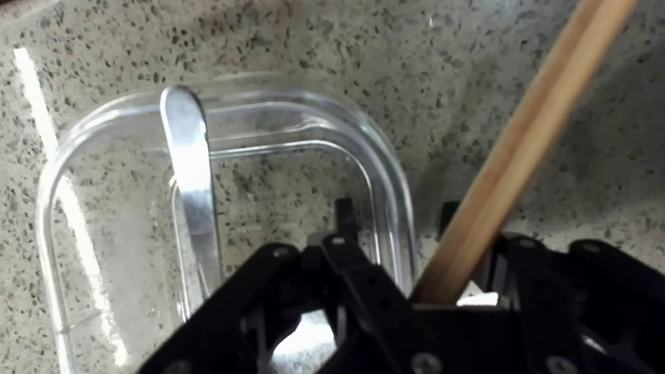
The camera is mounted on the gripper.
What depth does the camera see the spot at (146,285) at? around 7.7 in
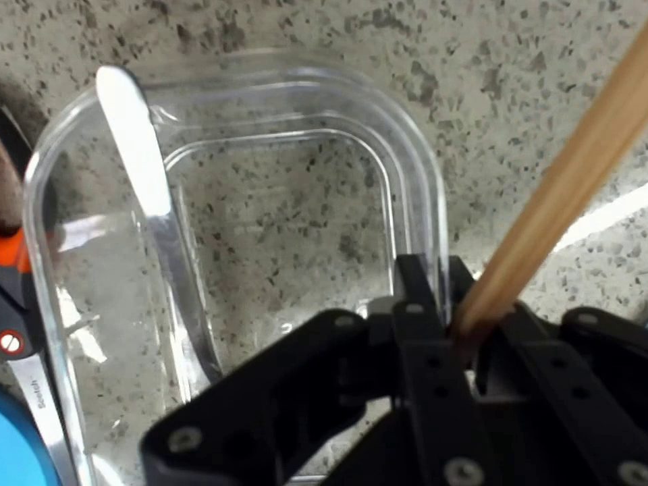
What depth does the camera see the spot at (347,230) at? around 8.1 in
